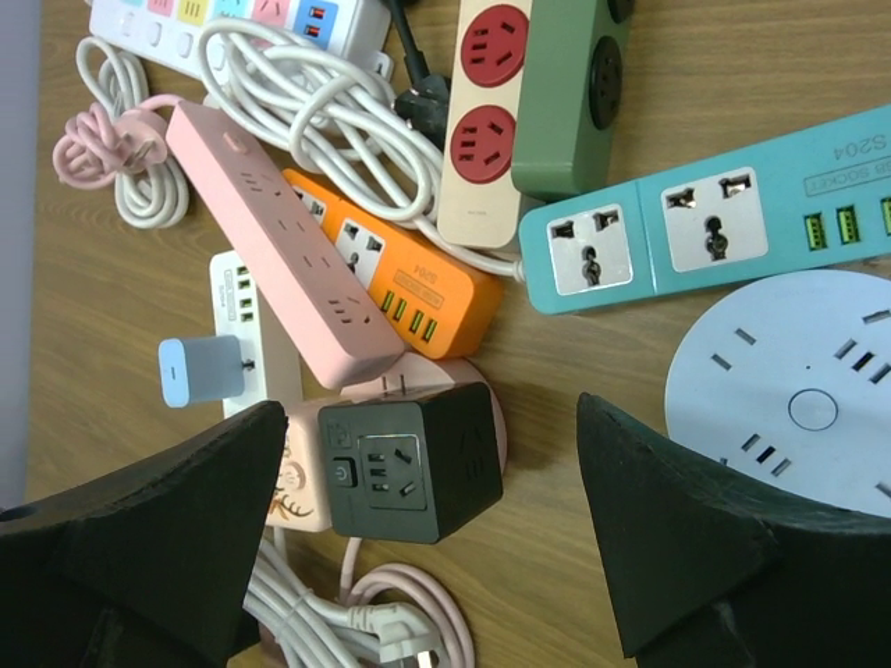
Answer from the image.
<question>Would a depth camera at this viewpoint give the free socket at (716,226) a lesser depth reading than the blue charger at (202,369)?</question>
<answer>yes</answer>
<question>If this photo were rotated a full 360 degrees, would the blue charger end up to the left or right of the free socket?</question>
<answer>left</answer>
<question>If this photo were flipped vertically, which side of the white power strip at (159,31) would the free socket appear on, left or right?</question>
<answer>right</answer>
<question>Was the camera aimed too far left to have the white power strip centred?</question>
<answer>no</answer>
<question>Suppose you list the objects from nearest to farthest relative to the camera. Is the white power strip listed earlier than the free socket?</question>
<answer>no</answer>
